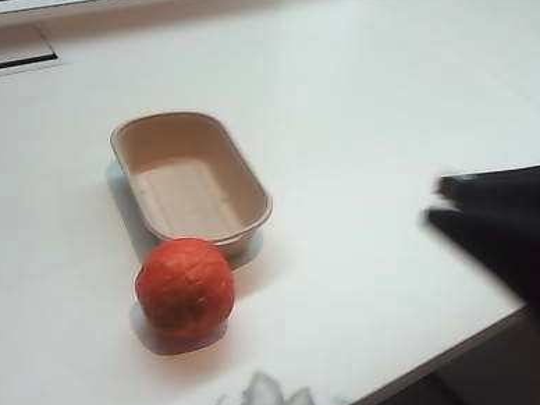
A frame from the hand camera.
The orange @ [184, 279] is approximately 2.7 in in width.
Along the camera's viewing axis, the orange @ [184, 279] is 17.8 in out.
